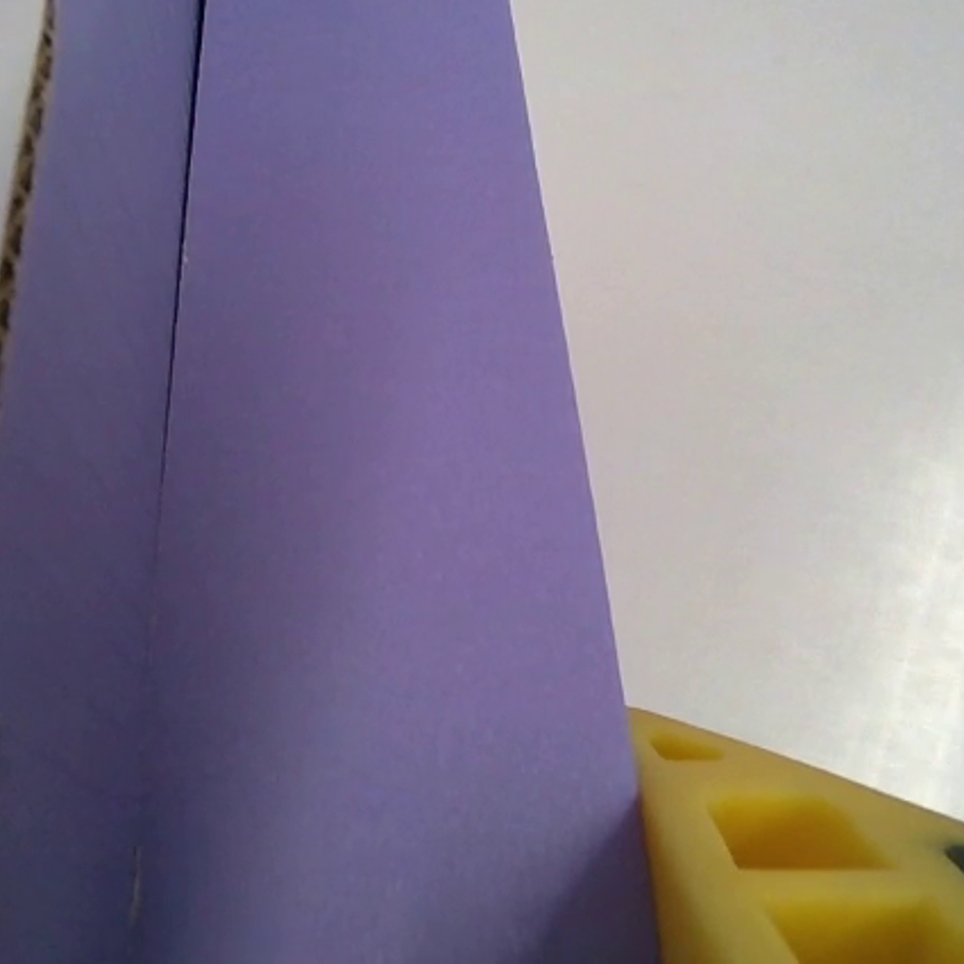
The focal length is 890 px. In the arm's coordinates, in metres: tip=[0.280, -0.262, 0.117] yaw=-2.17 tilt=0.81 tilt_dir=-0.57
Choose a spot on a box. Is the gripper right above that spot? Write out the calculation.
Box: at (352, 443)
Where the gripper would land: (408, 749)
Gap right in the image ≈ -0.004 m
Gap up in the image ≈ 0.025 m
Image right, in the arm's axes = (cos(yaw), sin(yaw)) = (cos(-2.17), sin(-2.17)) = (-0.564, -0.826)
Image up, in the arm's axes = (-sin(yaw), cos(yaw)) = (0.826, -0.564)
Move = gap right * image right + gap up * image up = -0.004 * (-0.564, -0.826) + 0.025 * (0.826, -0.564) = (0.023, -0.011) m
Goal = tip + move = (0.280, -0.262) + (0.023, -0.011) = (0.303, -0.273) m
Distance to move = sqrt(0.023^2 + (-0.011)^2) = 0.025 m
Lined up (within 0.02 m)? 0.025 >= 0.02, so no
